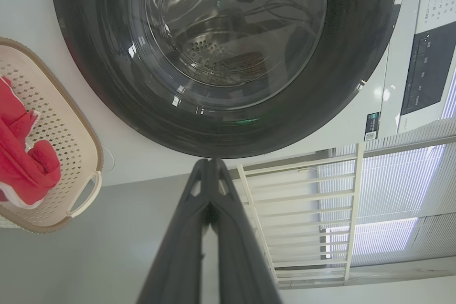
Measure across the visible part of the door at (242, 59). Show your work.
Physical size ≈ 47.5 cm
Edges: (74, 59), (379, 59)
Size in the image = 379 - 74 = 305 px
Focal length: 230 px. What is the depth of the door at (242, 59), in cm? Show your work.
Depth = focal length * physical size / size in the image = 230 * 47.5 / 305 = 35.8 cm
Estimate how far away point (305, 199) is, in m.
2.05
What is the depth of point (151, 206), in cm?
93.6
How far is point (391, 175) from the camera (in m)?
1.77
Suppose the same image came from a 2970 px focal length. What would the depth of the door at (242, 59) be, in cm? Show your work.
Depth = focal length * physical size / size in the image = 2970 * 47.5 / 305 = 462.5 cm
